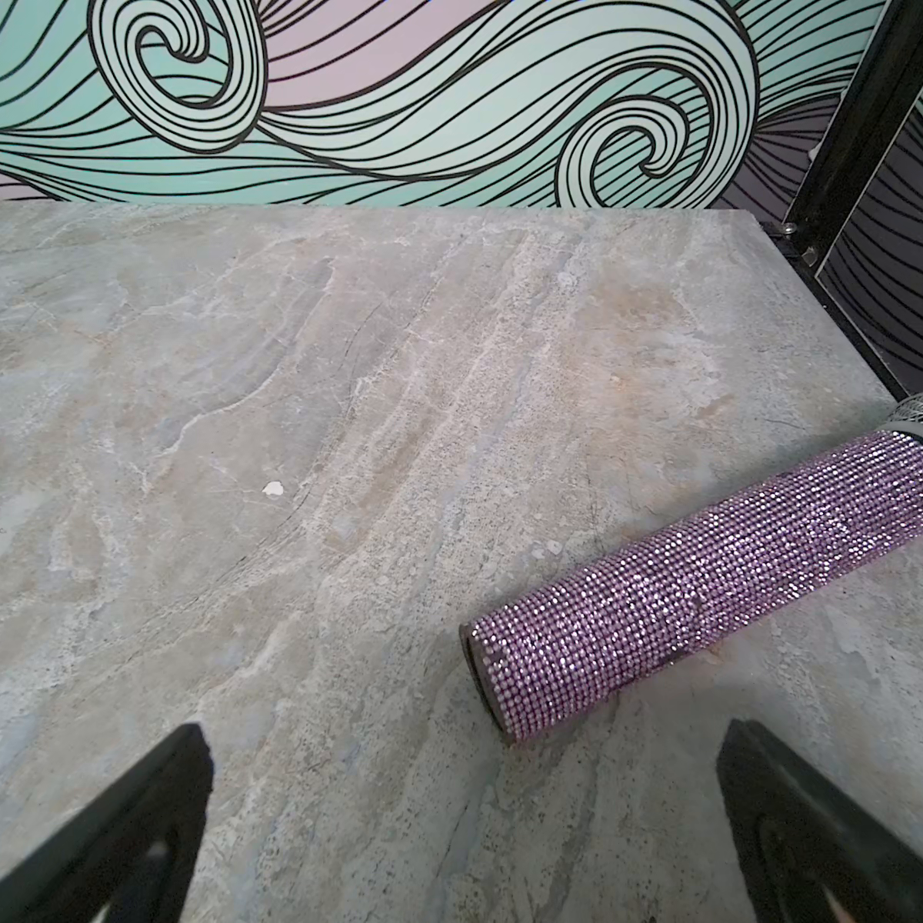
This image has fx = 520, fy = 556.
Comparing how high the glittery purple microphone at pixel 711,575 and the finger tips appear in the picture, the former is higher.
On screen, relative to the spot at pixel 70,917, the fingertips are higher.
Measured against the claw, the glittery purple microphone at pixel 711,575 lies right.
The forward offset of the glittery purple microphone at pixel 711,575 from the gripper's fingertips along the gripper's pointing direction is 6.9 cm.
